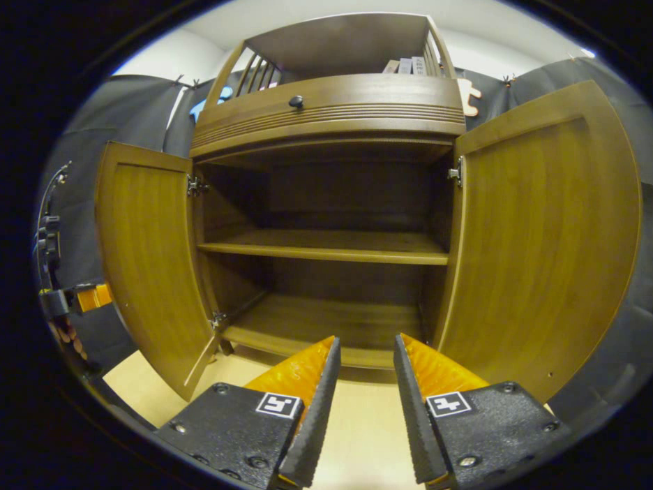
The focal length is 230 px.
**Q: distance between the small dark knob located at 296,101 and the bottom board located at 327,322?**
~60.4 cm.

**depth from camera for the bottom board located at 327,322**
~60.0 cm.

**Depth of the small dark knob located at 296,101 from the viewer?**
~30.8 cm.

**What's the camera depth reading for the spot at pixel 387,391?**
~43.6 cm.

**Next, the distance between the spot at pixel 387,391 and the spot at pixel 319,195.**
~62.6 cm.

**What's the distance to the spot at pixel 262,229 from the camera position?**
~63.7 cm.

